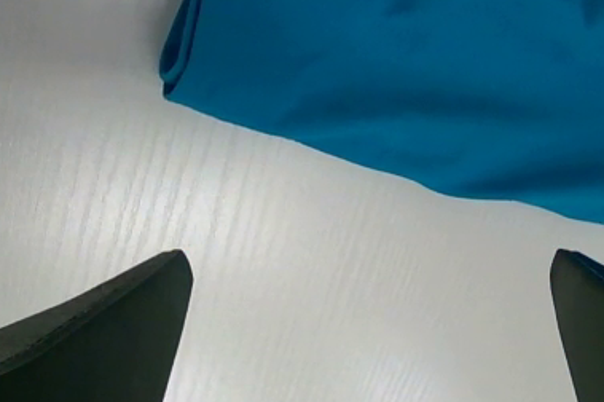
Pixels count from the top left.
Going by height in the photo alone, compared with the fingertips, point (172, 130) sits higher.
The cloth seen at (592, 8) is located 147 millimetres from the end effector's fingertips.
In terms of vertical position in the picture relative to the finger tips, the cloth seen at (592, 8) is further up.
